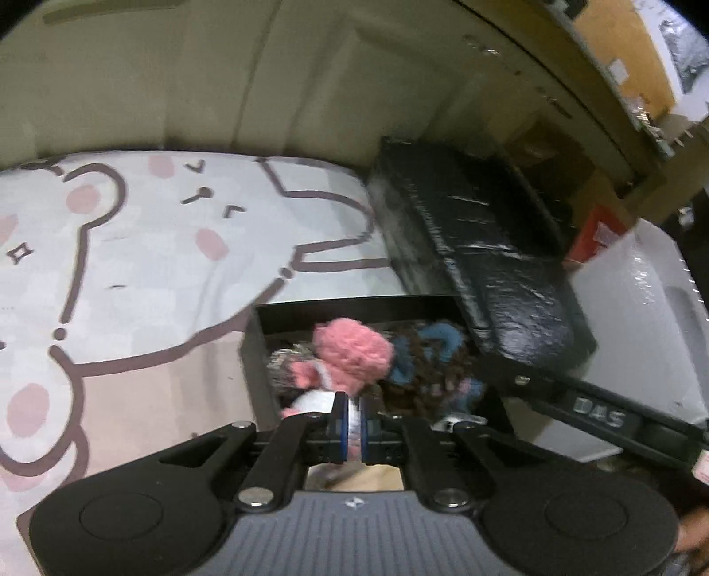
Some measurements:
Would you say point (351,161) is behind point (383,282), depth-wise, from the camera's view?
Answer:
yes
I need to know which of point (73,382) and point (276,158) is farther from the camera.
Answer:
It would be point (276,158).
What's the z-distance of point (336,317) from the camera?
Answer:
Roughly 10.7 in from the viewpoint.
